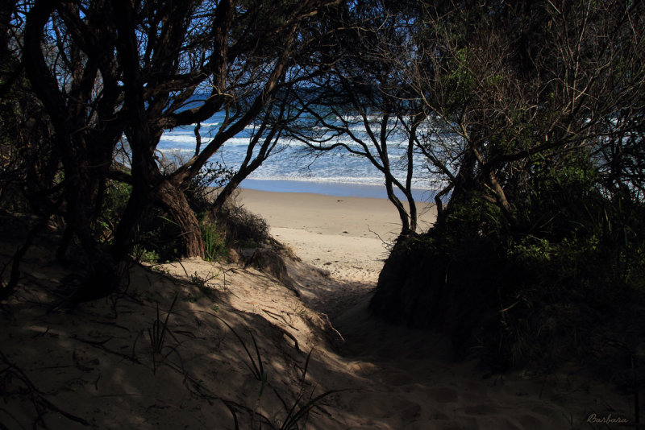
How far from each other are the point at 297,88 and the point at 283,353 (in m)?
5.85

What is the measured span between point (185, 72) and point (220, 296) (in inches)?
140

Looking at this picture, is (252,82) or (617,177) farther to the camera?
(252,82)

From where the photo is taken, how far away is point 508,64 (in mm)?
5492

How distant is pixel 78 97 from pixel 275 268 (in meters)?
4.28

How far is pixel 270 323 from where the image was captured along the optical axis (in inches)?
165

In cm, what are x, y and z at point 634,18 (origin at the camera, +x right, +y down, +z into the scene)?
(347, -220, 479)

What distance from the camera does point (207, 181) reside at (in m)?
8.76

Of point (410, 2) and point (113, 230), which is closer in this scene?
point (113, 230)

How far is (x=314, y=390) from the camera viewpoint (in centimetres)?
338

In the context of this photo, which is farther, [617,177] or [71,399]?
[617,177]

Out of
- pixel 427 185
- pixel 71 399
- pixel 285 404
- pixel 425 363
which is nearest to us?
pixel 71 399

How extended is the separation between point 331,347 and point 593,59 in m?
4.31

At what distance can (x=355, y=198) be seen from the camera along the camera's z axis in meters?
18.5

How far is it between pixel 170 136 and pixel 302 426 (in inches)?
1527

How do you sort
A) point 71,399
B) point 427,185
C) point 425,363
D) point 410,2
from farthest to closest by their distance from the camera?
point 427,185
point 410,2
point 425,363
point 71,399

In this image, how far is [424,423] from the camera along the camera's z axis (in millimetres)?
3053

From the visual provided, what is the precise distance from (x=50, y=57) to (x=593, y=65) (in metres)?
6.52

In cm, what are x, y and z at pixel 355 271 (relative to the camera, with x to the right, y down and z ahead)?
(77, 134, 1013)

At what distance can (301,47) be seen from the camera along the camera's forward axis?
22.7 ft

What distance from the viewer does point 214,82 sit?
18.2 ft

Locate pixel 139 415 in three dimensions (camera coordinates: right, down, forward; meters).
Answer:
(-0.92, 1.01, 2.15)

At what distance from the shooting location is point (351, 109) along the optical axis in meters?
8.05
